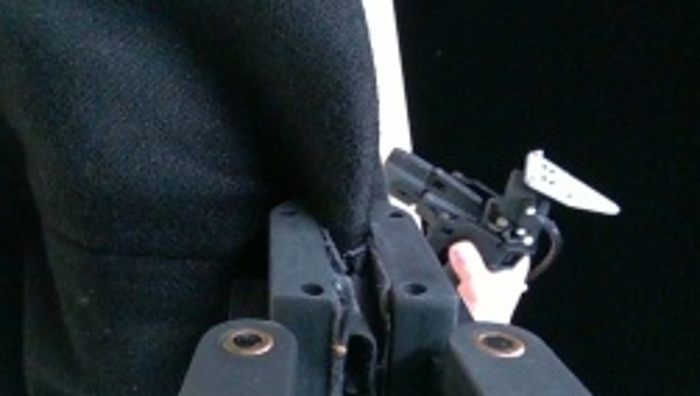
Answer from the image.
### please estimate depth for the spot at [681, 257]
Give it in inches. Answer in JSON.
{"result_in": 49.0}

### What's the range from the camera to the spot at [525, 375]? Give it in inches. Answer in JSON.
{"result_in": 2.7}

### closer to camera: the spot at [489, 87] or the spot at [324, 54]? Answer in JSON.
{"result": "spot at [324, 54]"}

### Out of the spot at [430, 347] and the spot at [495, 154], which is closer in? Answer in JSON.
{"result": "spot at [430, 347]"}

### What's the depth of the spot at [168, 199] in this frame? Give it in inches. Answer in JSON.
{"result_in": 4.5}

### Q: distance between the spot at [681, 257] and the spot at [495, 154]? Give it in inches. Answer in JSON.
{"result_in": 16.7}

